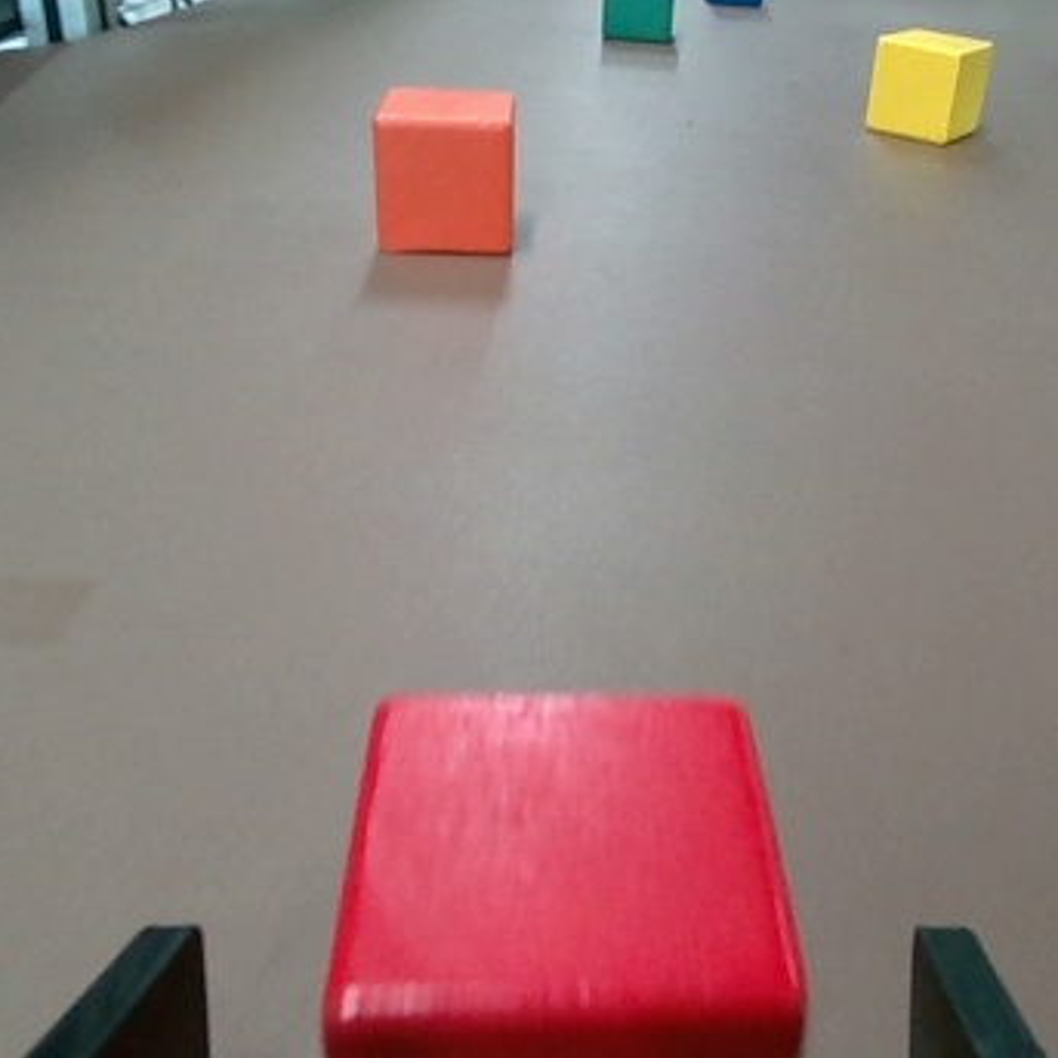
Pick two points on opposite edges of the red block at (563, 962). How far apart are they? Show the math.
True span ≈ 4.8 cm
Edge pixels: (334, 962), (800, 962)
Span in the image = 800 − 334 = 466 px
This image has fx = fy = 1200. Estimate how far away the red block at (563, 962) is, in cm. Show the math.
Depth = focal length × true span / span in the image = 1200 × 4.8 / 466 = 12.4 cm
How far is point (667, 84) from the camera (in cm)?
74.6
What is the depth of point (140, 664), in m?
0.232
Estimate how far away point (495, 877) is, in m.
0.132
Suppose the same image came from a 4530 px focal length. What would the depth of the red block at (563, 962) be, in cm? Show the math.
Depth = focal length × true span / span in the image = 4530 × 4.8 / 466 = 46.7 cm
